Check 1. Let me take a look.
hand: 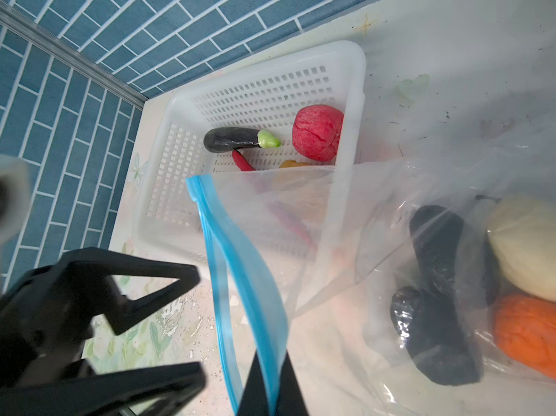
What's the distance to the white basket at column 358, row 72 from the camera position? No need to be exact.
Maybe 25 cm.
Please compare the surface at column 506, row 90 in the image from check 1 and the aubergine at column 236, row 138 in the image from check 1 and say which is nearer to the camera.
Closer: the surface at column 506, row 90 in the image from check 1
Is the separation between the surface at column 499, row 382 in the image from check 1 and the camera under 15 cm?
Nope.
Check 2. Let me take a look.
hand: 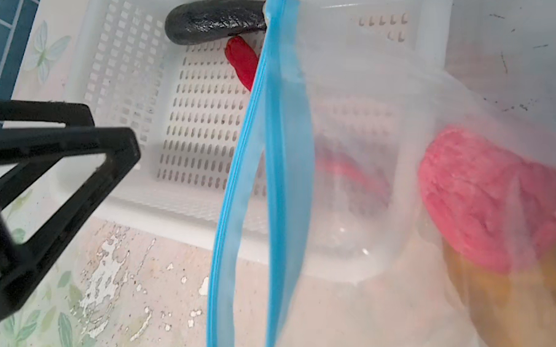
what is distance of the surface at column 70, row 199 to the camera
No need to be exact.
It's about 17 cm away.
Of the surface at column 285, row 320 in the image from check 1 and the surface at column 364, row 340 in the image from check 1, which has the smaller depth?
The surface at column 285, row 320 in the image from check 1 is closest.
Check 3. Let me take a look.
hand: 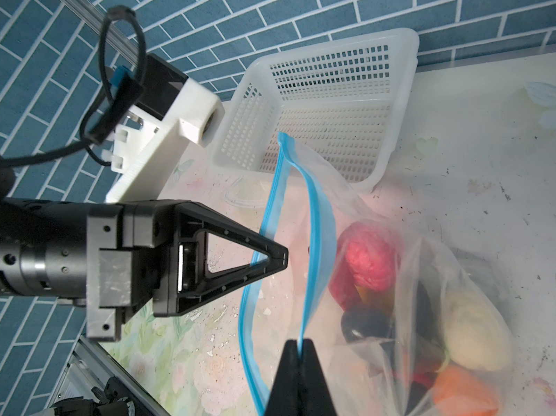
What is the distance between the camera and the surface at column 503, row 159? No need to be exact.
I'd say 32 cm.
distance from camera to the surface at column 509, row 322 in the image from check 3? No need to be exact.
The depth is 26 cm.
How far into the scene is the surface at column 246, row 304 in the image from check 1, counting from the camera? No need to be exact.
About 8 cm from the camera.
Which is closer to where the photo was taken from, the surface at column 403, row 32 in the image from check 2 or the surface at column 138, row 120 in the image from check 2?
The surface at column 403, row 32 in the image from check 2 sits closer.
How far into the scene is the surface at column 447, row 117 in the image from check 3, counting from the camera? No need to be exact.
It's about 38 cm away.
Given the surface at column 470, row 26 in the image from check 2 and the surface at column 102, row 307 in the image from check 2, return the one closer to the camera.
I'd say the surface at column 470, row 26 in the image from check 2.
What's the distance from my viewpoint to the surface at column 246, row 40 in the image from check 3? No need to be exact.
Looks like 56 cm.
